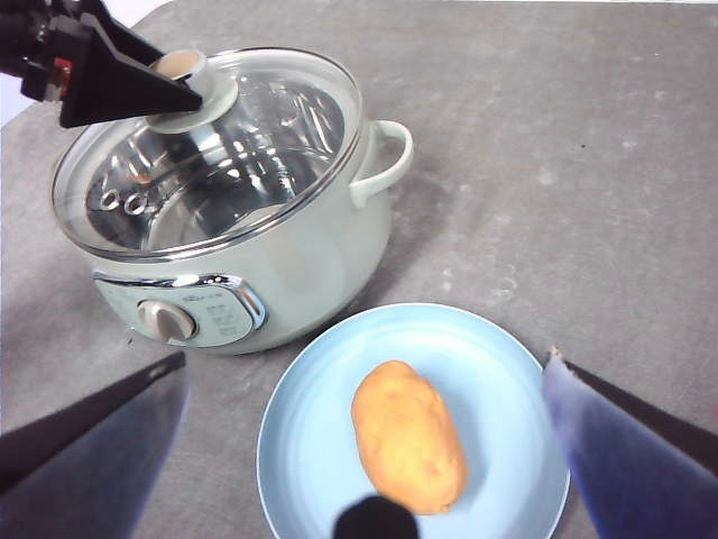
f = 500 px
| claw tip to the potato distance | 17.4 cm |
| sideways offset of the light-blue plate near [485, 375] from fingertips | Right by 8.5 cm |
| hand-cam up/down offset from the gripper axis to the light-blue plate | Down by 13.1 cm |
